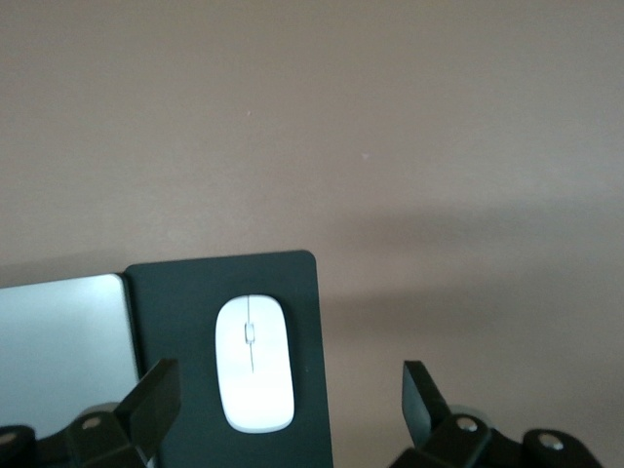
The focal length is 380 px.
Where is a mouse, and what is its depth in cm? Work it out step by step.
Position in the image: (254, 375)
Endpoints: (246, 295), (260, 433)
Span in the image = √((260 - 246)² + (433 - 295)²) = 139 px
True span ≈ 11.4 cm
Distance = focal length × true span / span in the image = 380 × 11.4 / 139 = 31.2 cm
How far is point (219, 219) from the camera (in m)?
0.315
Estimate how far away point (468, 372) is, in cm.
32.1
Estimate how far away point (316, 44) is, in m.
0.309
